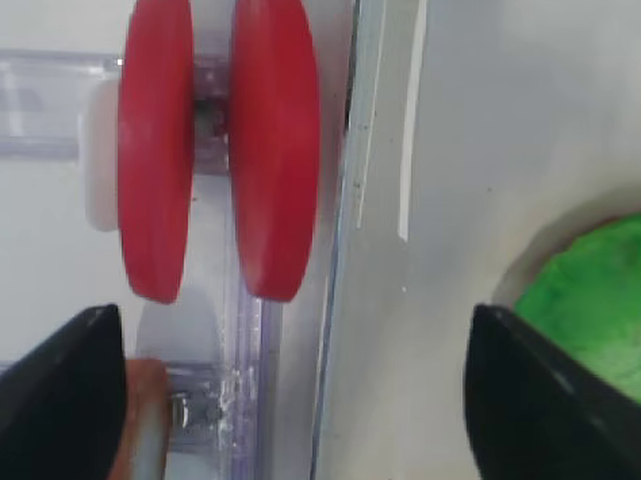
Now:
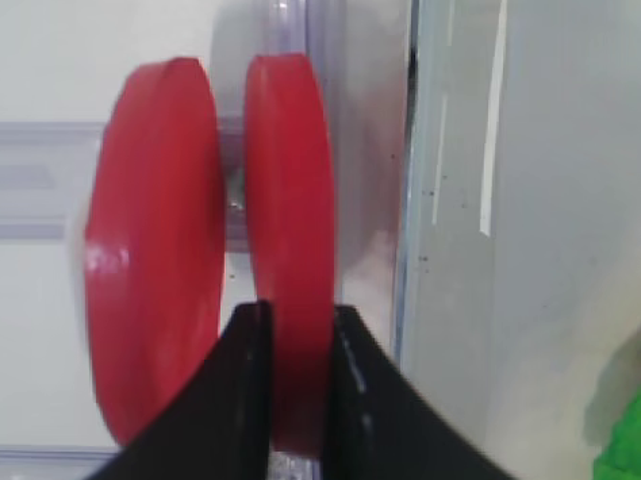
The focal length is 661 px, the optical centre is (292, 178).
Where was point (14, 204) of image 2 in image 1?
[0, 126]
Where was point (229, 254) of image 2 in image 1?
[196, 176]
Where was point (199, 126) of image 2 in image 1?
[185, 46]
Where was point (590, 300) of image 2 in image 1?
[488, 224]
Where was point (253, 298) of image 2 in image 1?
[211, 219]
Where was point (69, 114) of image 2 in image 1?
[59, 45]
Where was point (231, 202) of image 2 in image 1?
[199, 130]
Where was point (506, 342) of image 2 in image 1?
[421, 261]
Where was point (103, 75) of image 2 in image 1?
[92, 11]
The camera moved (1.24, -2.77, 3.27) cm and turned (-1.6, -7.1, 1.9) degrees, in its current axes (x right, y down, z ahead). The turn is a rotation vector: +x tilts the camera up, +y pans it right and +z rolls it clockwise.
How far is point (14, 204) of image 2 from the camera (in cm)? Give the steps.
Same point in image 1: (0, 126)
Lens distortion: small
Corrected for the turn = (0, 126) rotated by (1.6, 7.1, -1.9) degrees = (91, 118)
Shift in y = 118 − 204 = -86 px
Pixels from centre = 118 − 178 = -60 px
Depth = (focal length × move down − pixels from centre × move ahead) ÷ shift = (661 × (-2.77) − (-60) × 3.27) ÷ (-86) = (-1830.97 − (-196.2)) ÷ (-86) = -1634.77 ÷ (-86) = 19.0 cm
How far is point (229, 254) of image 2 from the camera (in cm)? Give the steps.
Same point in image 1: (196, 176)
Lens distortion: small
Corrected for the turn = (196, 176) rotated by (1.6, 7.1, -1.9) degrees = (278, 159)
Shift in y = 159 − 254 = -95 px
Pixels from centre = 159 − 178 = -19 px
Depth = (focal length × move down − pixels from centre × move ahead) ÷ shift = (661 × (-2.77) − (-19) × 3.27) ÷ (-95) = (-1830.97 − (-62.13)) ÷ (-95) = -1768.84 ÷ (-95) = 18.6 cm
